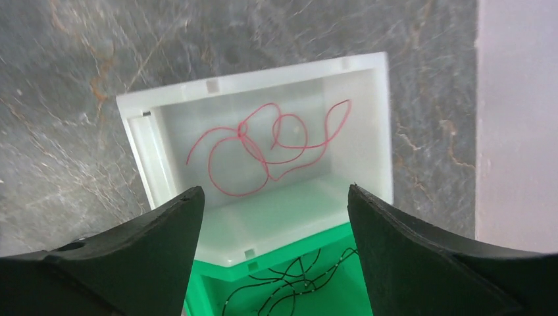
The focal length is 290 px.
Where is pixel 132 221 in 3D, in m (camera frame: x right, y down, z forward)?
(-0.050, 0.022, 0.098)

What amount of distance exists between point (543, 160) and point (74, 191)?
0.473m

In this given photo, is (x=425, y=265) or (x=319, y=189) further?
(x=319, y=189)

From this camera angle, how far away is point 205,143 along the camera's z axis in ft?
0.792

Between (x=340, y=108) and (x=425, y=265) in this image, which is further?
(x=340, y=108)

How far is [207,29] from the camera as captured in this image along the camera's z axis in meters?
0.224

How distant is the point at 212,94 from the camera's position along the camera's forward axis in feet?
0.528

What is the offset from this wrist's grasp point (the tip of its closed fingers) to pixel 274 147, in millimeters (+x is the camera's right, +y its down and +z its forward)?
(-2, -27, 117)

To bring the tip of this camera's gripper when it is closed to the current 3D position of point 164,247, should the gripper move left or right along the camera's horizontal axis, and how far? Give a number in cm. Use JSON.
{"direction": "left", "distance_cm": 3.8}

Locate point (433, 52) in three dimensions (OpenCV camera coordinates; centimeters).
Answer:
(17.6, -11.9, 31.8)

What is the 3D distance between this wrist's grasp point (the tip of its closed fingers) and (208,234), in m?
0.087

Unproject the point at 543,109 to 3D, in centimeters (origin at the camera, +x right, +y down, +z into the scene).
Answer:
(29.2, -5.3, 30.9)

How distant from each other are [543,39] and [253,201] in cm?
33.9

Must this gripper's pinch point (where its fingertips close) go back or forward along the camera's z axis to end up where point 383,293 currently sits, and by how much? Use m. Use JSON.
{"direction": "back", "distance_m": 0.047}

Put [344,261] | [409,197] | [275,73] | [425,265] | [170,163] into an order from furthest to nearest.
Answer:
1. [409,197]
2. [344,261]
3. [170,163]
4. [275,73]
5. [425,265]

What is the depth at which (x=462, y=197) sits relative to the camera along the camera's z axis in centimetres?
39.6

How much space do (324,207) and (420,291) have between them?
0.500 ft

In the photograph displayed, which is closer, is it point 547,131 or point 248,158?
point 248,158

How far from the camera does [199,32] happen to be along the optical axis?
22.2 centimetres

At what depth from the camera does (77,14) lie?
191 millimetres

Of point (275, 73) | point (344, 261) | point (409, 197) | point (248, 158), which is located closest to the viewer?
point (275, 73)

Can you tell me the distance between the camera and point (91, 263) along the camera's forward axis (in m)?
0.061

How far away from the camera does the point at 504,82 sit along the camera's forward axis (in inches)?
13.16

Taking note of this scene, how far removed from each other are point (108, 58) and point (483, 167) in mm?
456

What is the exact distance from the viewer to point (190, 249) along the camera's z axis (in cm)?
12.8

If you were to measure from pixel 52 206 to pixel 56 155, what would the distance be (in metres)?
0.040

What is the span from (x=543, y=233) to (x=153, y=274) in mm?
454
